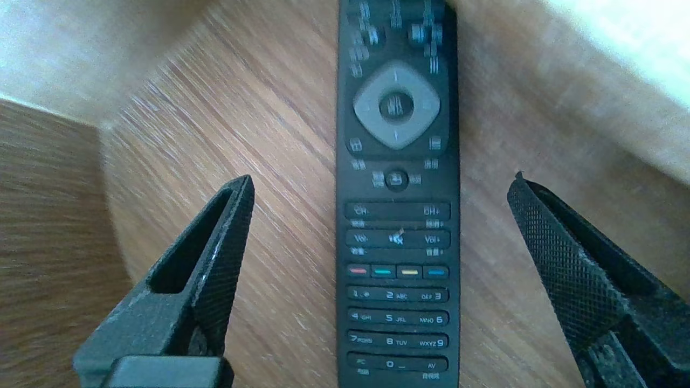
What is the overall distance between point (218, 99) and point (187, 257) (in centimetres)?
11.3

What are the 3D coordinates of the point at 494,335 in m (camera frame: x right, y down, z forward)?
(0.065, 0.061, 0.153)

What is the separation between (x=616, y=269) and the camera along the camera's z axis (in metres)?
0.077

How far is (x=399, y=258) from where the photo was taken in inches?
5.57

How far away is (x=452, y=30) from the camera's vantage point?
141mm

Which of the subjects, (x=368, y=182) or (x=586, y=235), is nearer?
(x=586, y=235)

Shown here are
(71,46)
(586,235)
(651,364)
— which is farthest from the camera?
(71,46)

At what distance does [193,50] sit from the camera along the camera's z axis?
0.174m

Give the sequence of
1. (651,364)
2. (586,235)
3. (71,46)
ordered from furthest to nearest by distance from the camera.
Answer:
(71,46), (586,235), (651,364)

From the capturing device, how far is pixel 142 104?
179mm

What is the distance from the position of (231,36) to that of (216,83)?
2.4cm

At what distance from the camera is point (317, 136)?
16.4 cm

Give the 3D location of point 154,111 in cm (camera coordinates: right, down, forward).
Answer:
(-10.0, -4.4, 17.8)

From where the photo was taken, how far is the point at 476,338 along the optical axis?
0.505ft

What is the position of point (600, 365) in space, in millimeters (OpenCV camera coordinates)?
(53, 36, 72)

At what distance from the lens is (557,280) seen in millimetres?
88

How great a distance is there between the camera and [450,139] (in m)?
0.140

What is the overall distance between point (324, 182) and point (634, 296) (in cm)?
12.0

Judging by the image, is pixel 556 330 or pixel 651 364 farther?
pixel 556 330

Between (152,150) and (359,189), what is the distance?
113mm

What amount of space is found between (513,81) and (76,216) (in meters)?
0.210

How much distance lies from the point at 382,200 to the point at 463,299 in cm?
6.0

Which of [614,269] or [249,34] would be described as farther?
[249,34]
